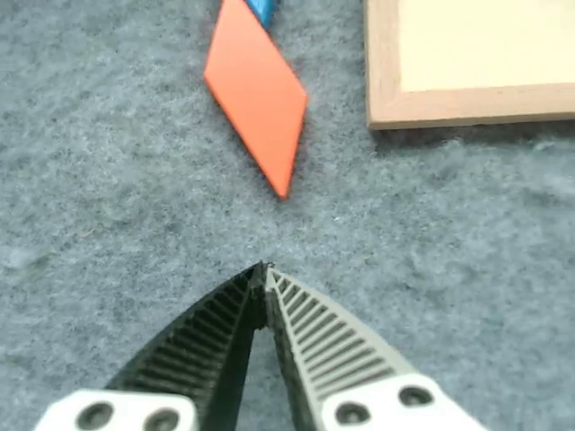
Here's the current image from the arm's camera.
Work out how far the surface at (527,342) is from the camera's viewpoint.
12.5 centimeters

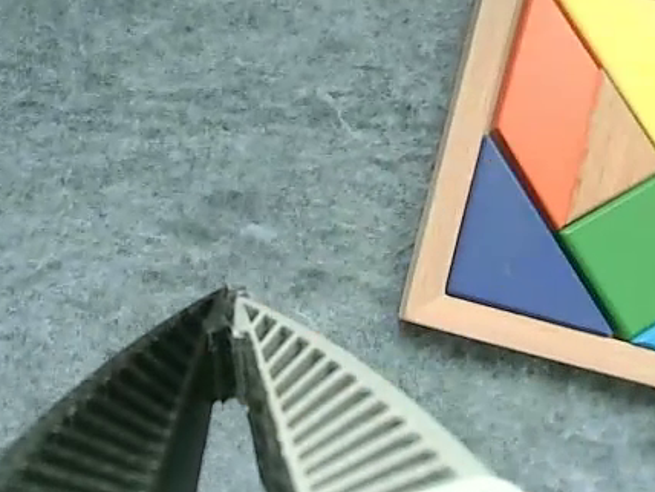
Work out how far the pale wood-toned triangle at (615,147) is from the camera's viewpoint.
20.5 centimeters

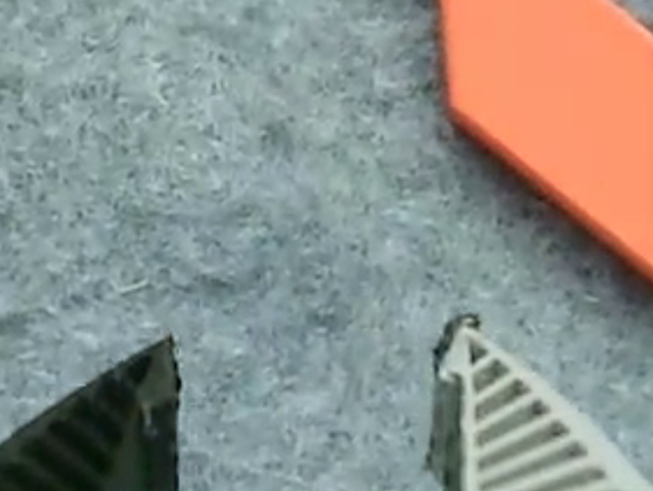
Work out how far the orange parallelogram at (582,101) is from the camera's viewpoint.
14.7 centimeters

